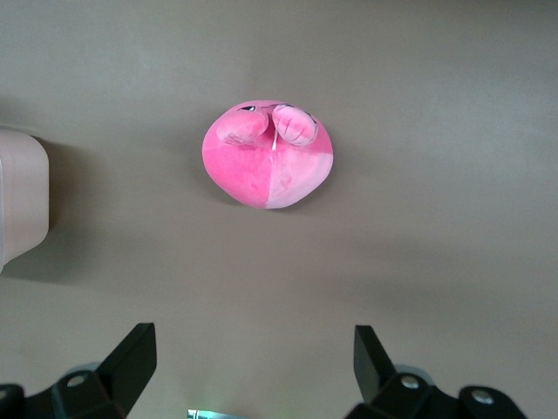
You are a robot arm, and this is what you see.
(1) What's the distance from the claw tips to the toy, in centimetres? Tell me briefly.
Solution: Straight-line range from the fingertips to the toy: 28.0 cm.
